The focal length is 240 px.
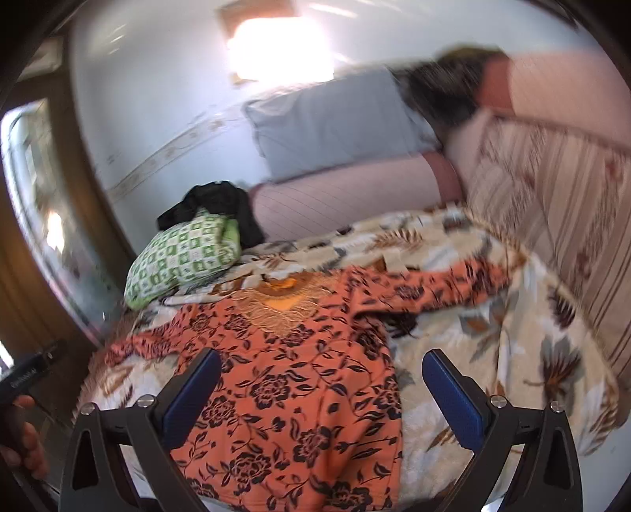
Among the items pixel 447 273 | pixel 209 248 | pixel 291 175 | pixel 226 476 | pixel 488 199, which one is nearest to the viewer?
pixel 226 476

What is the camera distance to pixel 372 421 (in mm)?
270

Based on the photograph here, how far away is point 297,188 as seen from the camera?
793 mm

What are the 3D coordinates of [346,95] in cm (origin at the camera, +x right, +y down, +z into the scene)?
(9.4, -65.3, 68.5)

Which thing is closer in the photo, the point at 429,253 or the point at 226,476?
the point at 226,476

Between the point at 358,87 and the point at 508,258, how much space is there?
744 mm

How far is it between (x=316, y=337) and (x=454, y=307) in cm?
27.0

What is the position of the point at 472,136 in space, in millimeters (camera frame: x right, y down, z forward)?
(518, -482, 603)

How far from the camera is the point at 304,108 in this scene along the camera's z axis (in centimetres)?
71.8

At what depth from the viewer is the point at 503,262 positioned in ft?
1.38

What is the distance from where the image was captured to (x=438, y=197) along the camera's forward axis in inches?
27.14

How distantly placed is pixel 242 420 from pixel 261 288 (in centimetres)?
36.7

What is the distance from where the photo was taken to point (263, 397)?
35.9 cm

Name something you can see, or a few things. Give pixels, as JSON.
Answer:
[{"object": "striped cushion", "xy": [552, 188]}]

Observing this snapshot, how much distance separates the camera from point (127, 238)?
110.7 centimetres

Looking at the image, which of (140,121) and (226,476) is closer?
(226,476)

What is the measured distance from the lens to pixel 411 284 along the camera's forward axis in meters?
0.47

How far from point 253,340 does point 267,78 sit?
985mm
